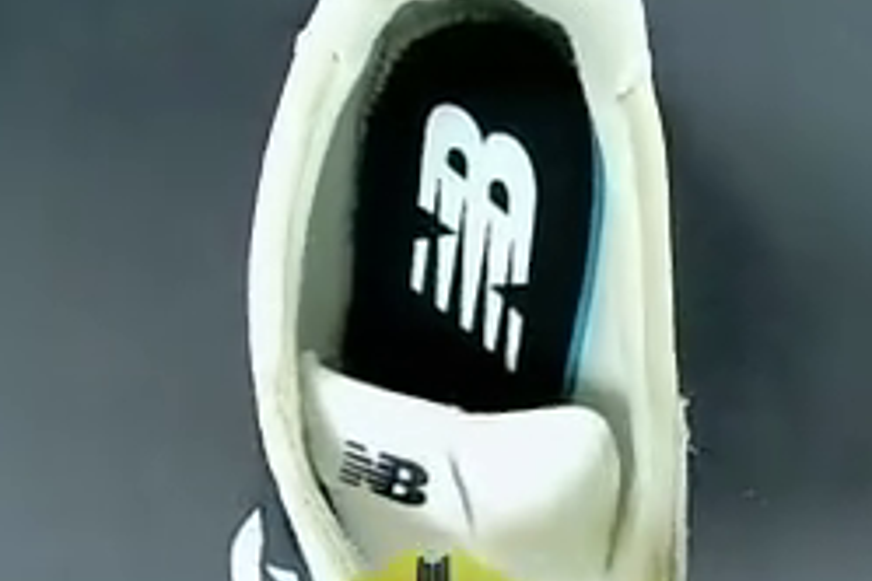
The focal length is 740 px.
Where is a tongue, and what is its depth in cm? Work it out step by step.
Pixel: (516, 491)
Edges: (313, 464), (613, 516)
Span in pixels = sqrt((613 - 313)**2 + (516 - 464)**2) = 304 px
Physical span ~ 5.2 cm
Depth = focal length * physical span / span in pixels = 740 * 5.2 / 304 = 12.7 cm
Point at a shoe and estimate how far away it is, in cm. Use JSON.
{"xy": [464, 306], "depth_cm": 17.0}
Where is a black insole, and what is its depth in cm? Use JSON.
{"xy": [478, 194], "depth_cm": 16.4}
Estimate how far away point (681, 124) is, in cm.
20.9
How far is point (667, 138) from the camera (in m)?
0.209
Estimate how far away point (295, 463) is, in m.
0.123
